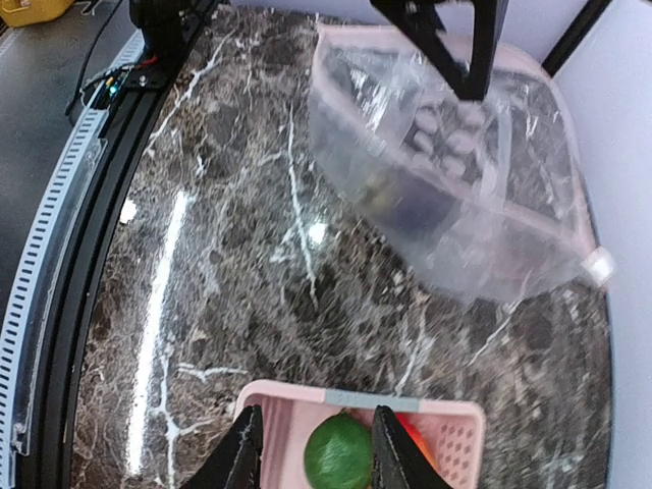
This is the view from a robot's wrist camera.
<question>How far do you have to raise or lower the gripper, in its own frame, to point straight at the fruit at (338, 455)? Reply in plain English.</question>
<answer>It's 18.3 cm down.</answer>
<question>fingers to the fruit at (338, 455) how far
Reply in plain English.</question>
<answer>Distance from the fingertips to the fruit at (338, 455): 20.7 cm.</answer>
